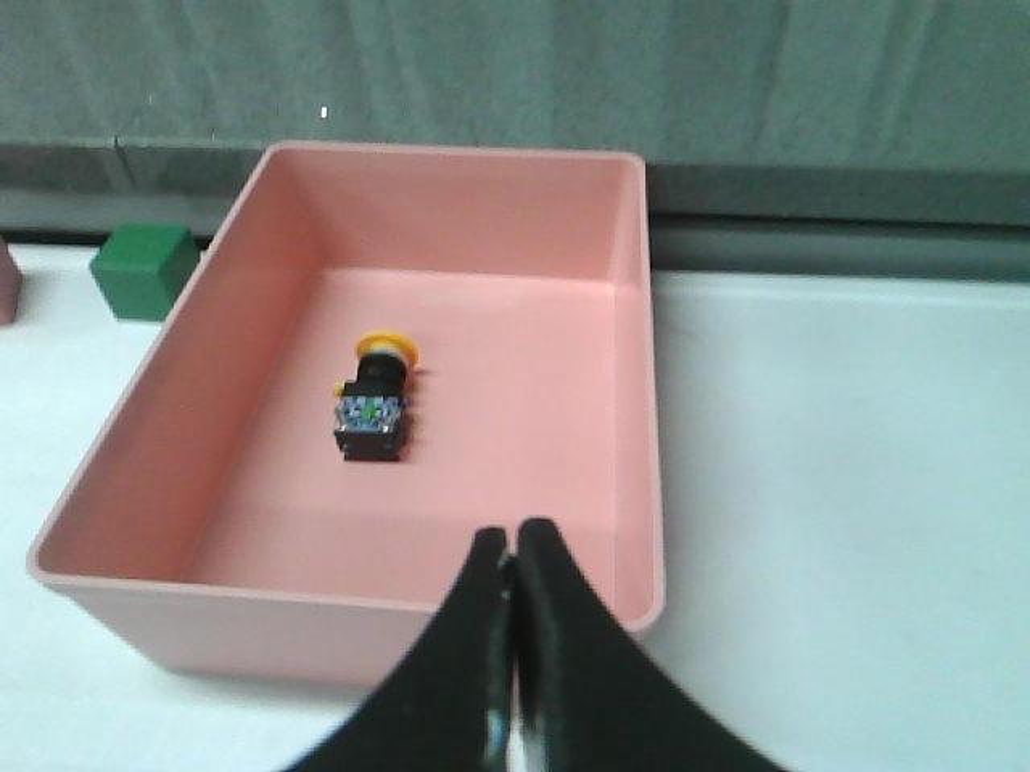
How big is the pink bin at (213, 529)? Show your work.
Physical size ≈ 23.6 cm
Opposite edges: (120, 406), (655, 423)
Size in the image = √((655 - 120)² + (423 - 406)²) = 535 px
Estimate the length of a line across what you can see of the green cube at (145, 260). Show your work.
Physical size ≈ 6.8 cm
Opposite edges: (114, 313), (166, 225)
Size in the image = √((166 - 114)² + (313 - 225)²) = 102 px
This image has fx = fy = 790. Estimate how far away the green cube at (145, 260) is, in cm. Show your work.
Depth = focal length × physical size / size in the image = 790 × 6.8 / 102 = 52.7 cm
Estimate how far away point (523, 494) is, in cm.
42.9
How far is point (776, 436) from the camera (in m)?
0.465
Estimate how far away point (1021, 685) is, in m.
0.359
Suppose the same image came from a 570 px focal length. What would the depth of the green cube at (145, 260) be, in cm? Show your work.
Depth = focal length × physical size / size in the image = 570 × 6.8 / 102 = 38.0 cm
